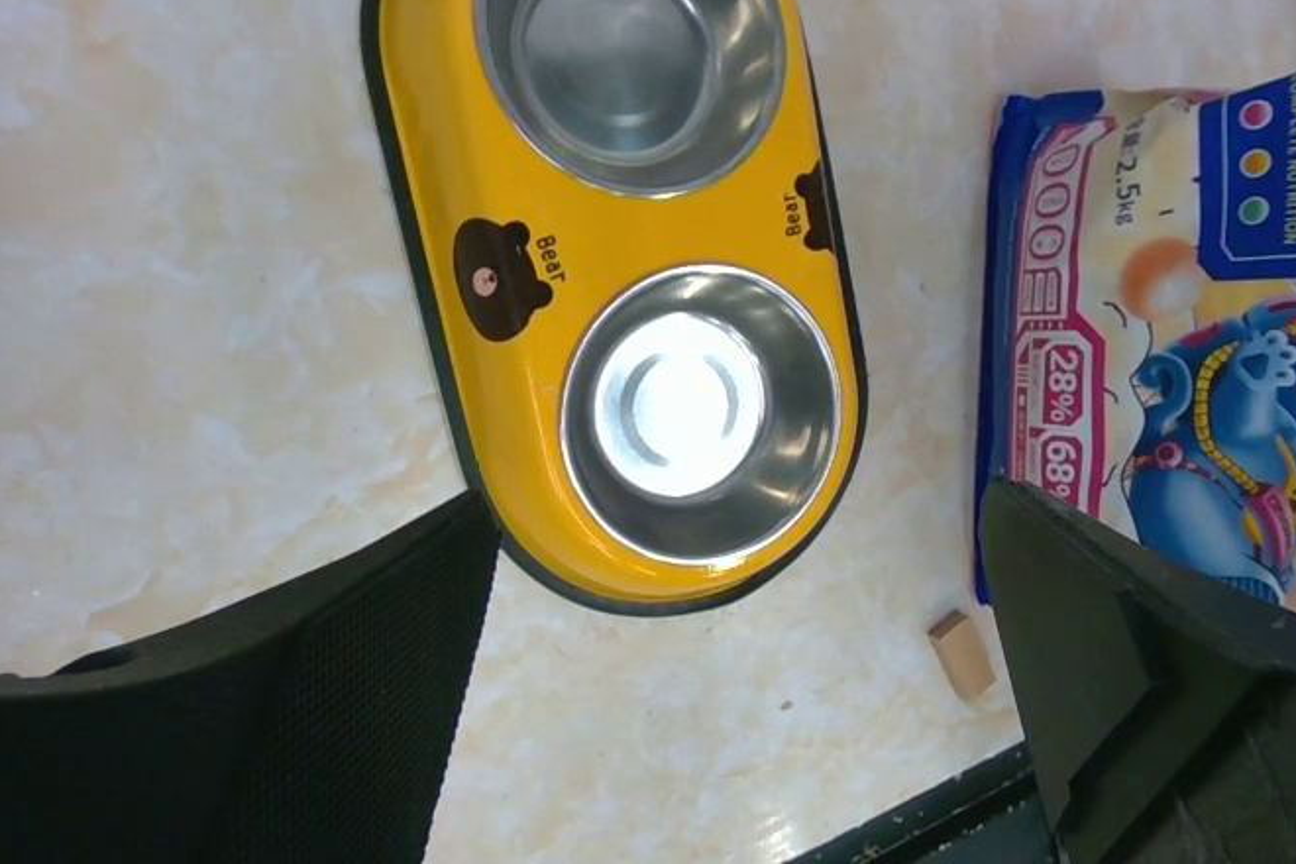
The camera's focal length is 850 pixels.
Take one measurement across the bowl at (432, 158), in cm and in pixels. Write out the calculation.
Real size ≈ 19.7 cm
Edges: (416, 291), (834, 210)
Size in pixels = √((834 - 416)² + (291 - 210)²) = 426 px
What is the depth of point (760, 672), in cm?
46.5
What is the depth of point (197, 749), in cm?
6.6
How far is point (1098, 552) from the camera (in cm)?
10.9
